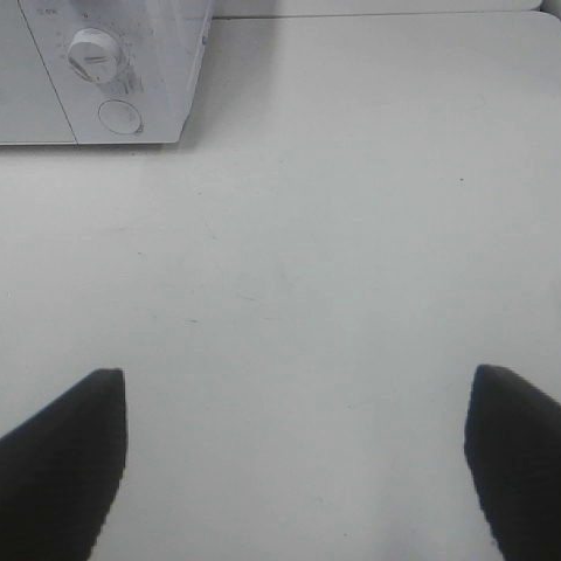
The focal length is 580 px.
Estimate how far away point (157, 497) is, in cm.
34.6
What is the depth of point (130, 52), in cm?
45.3
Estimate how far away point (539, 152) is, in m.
0.523
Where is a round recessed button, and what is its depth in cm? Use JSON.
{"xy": [118, 116], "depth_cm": 50.1}
